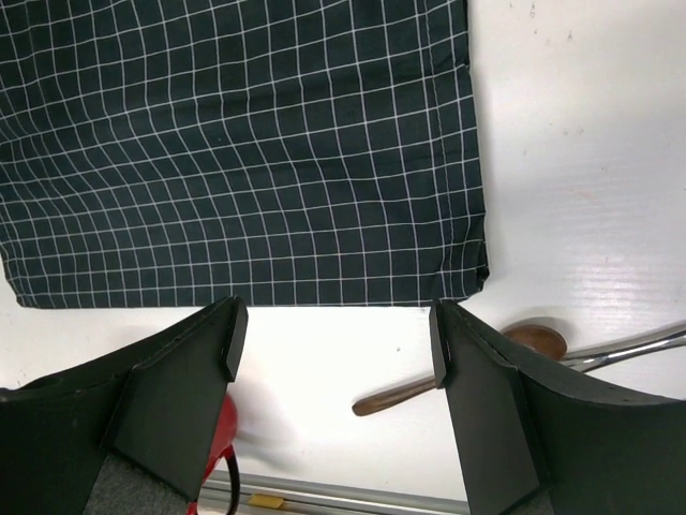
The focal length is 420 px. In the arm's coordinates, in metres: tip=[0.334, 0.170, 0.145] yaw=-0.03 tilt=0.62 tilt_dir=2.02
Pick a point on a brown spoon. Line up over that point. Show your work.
Brown spoon: at (541, 338)
Spot straight below the gripper: (406, 225)
Offset right in the image ≈ 0.086 m
Offset up in the image ≈ -0.062 m
Image right, in the arm's axes = (cos(yaw), sin(yaw)) = (cos(-0.03), sin(-0.03)) = (1.000, -0.030)
Image up, in the arm's axes = (-sin(yaw), cos(yaw)) = (0.030, 1.000)
Move = offset right × image right + offset up × image up = 0.086 × (1.000, -0.030) + (-0.062) × (0.030, 1.000) = (0.084, -0.065) m
New position = tip + move = (0.334, 0.170) + (0.084, -0.065) = (0.418, 0.105) m
Length of the move = √(0.084² + (-0.065)²) = 0.106 m
Lined up already (within 0.02 m)? 0.106 ≥ 0.02, so no
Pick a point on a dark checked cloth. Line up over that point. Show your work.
Dark checked cloth: at (270, 152)
Spot straight below the gripper: (406, 225)
Offset right in the image ≈ -0.087 m
Offset up in the image ≈ 0.041 m
Image right, in the arm's axes = (cos(yaw), sin(yaw)) = (cos(-0.03), sin(-0.03)) = (1.000, -0.030)
Image up, in the arm's axes = (-sin(yaw), cos(yaw)) = (0.030, 1.000)
Move = offset right × image right + offset up × image up = -0.087 × (1.000, -0.030) + 0.041 × (0.030, 1.000) = (-0.086, 0.044) m
New position = tip + move = (0.334, 0.170) + (-0.086, 0.044) = (0.248, 0.214) m
Length of the move = √((-0.086)² + 0.044²) = 0.097 m
Lined up already (within 0.02 m)? 0.097 ≥ 0.02, so no
